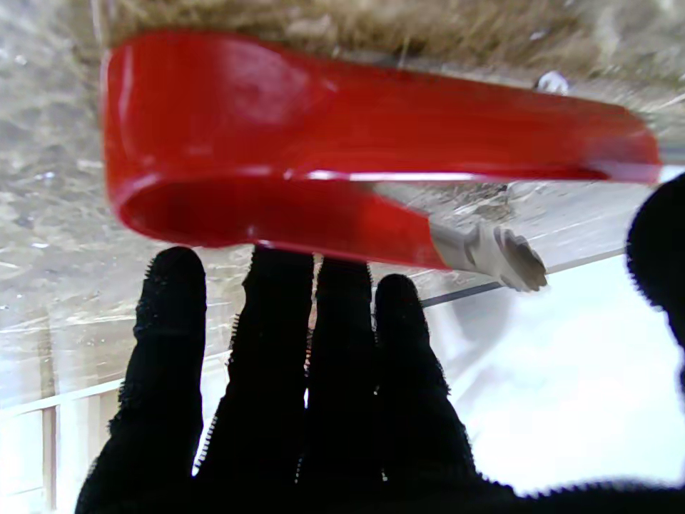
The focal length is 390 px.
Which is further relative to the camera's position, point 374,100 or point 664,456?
point 664,456

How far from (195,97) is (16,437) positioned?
0.855 meters

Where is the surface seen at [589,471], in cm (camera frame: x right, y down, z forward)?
(33.1, 28.8, 52.2)

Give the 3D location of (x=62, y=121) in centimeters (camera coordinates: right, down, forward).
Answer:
(-5.1, -2.4, 6.9)

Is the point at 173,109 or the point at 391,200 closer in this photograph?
the point at 173,109

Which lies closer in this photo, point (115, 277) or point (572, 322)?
point (115, 277)

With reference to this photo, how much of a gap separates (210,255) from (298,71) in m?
0.103

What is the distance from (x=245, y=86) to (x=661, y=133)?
0.152m

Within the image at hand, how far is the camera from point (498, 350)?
22.67 inches

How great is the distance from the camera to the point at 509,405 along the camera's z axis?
0.554m

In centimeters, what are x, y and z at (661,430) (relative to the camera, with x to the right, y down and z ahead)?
(43.0, 23.4, 52.3)

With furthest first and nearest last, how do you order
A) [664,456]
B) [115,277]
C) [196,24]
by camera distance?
[664,456], [115,277], [196,24]

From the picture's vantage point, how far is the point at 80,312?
181 millimetres

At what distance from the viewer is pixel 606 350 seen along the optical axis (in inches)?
21.98

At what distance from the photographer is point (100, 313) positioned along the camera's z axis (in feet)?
0.619

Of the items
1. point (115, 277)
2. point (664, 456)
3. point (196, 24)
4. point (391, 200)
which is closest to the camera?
point (196, 24)

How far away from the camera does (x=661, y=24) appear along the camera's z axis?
82mm

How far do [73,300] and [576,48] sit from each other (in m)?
0.190

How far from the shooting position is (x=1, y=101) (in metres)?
0.062

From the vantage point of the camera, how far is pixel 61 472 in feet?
2.014

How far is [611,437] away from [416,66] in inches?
25.18

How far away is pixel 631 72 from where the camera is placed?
0.097 m
